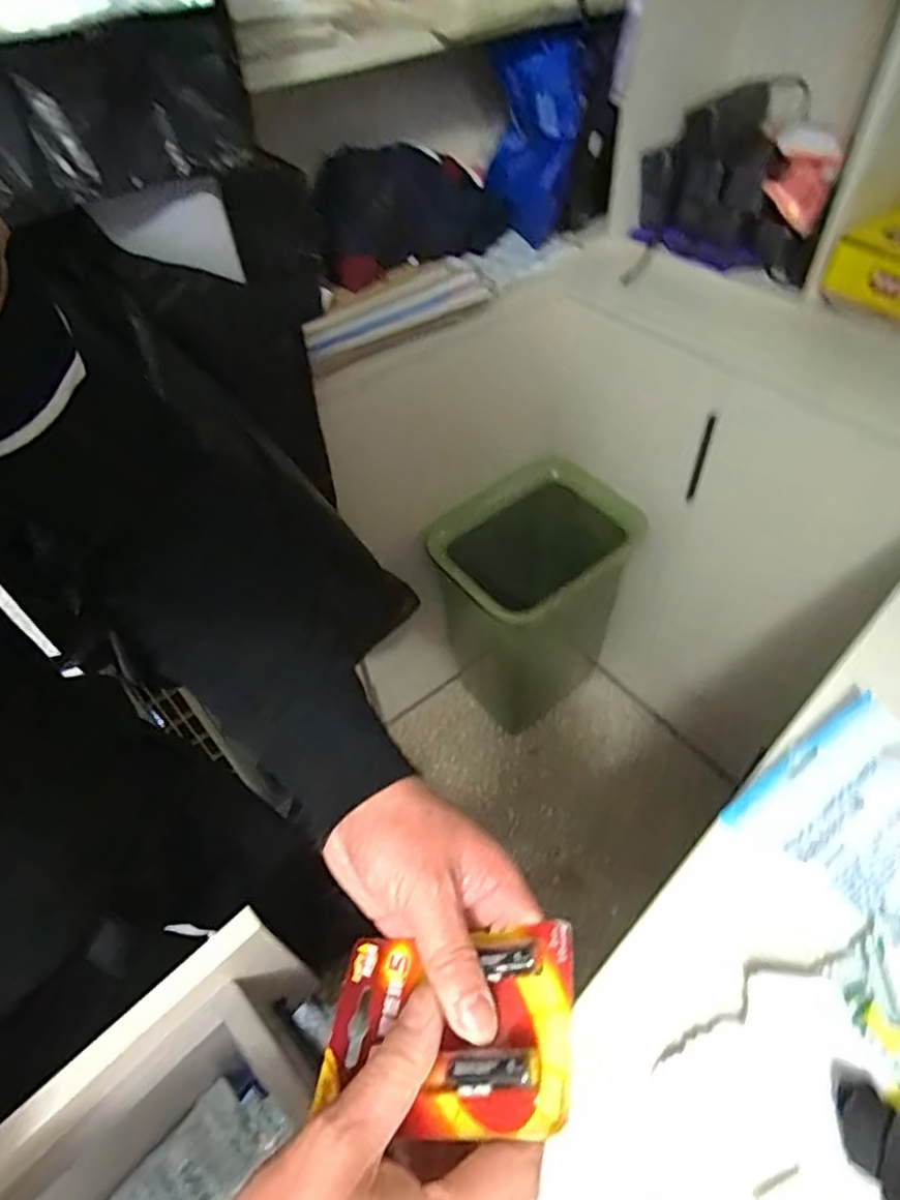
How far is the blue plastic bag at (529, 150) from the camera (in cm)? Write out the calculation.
Opposite edges: (547, 29), (534, 248)
Physical size: about 28.8 cm
Size in pixels = sqrt((547 - 534)^2 + (248 - 29)^2) = 219 px
Focal length: about 650 px
Distance from the camera = focal length * physical size / size in pixels = 650 * 28.8 / 219 = 85.5 cm
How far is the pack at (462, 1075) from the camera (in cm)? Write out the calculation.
Opposite edges: (325, 1046), (570, 1044)
Physical size: about 10.8 cm
Size in pixels = sqrt((570 - 325)^2 + (1046 - 1044)^2) = 245 px
Distance from the camera = focal length * physical size / size in pixels = 650 * 10.8 / 245 = 28.7 cm
